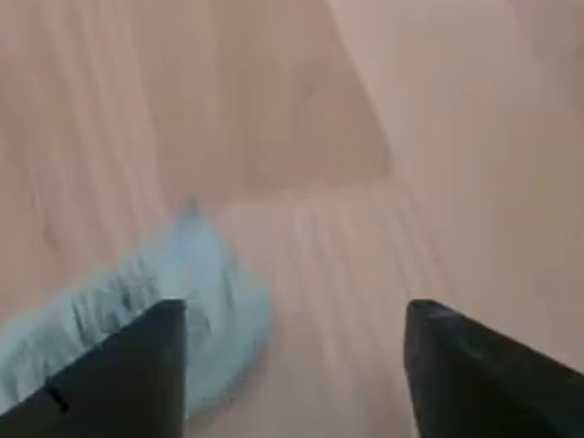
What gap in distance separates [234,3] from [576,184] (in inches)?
3.45

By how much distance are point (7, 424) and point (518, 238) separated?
10.4 cm

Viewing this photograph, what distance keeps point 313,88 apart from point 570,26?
2.67 inches

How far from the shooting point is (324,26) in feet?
0.546

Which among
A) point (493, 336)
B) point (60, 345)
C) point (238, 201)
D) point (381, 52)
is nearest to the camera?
point (493, 336)

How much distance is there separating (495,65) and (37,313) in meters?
0.115

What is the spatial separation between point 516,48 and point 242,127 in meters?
0.070

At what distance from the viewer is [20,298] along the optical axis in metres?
0.121

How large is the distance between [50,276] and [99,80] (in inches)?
1.95

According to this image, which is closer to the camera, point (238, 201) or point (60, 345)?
point (60, 345)

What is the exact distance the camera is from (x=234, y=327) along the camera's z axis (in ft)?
0.394

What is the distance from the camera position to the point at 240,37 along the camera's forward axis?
0.162 m

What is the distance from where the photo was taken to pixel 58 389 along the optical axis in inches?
2.81

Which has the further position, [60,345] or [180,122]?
[180,122]

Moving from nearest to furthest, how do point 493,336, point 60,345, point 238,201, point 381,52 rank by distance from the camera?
1. point 493,336
2. point 60,345
3. point 238,201
4. point 381,52

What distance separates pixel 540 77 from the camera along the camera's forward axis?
164 millimetres

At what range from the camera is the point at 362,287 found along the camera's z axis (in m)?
0.129

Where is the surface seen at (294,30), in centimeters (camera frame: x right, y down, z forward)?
(0.0, -4.5, 16.5)

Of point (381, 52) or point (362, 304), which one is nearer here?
point (362, 304)

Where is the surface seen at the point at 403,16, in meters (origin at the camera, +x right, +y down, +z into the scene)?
(0.027, -0.049, 0.171)

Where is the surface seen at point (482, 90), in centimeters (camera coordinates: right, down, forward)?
(4.2, -2.9, 16.0)

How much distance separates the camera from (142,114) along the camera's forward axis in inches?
5.76

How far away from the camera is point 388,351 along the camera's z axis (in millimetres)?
123
